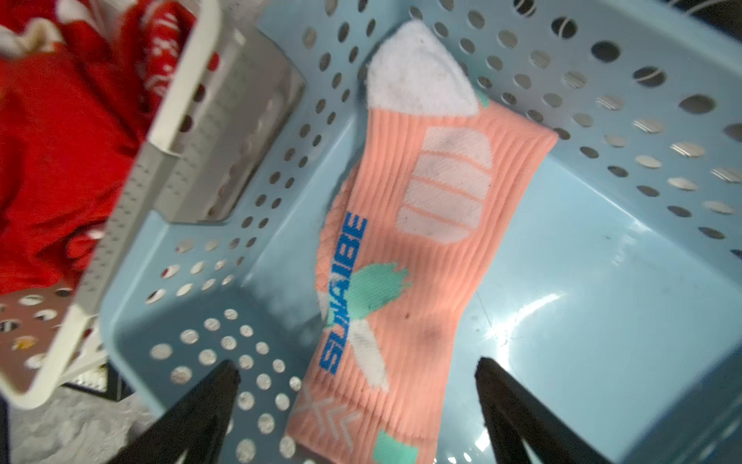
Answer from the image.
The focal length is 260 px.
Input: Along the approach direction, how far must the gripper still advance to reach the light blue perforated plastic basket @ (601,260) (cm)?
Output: 5.9
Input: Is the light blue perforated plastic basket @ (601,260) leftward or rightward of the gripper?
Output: right
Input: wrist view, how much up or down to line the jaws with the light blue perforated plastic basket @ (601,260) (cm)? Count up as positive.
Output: 0.9
